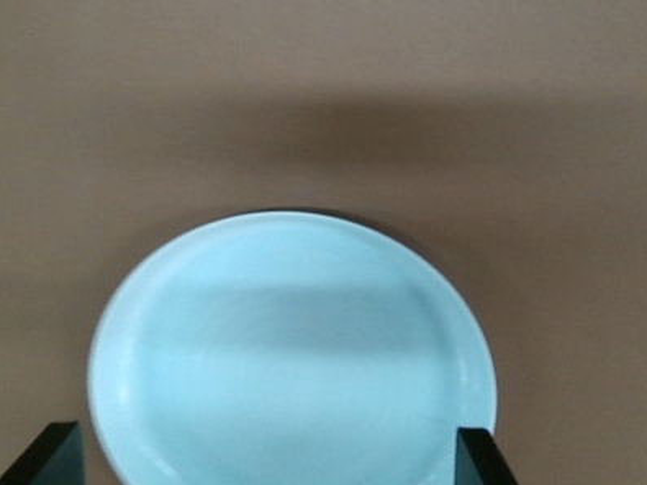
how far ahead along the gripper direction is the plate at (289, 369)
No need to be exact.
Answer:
About 13 cm, forward only.
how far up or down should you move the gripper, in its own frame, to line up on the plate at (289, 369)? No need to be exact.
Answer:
Move the gripper 3 cm down.
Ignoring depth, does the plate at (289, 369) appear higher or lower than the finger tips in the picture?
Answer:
In the picture, the plate at (289, 369) appears higher than the finger tips.
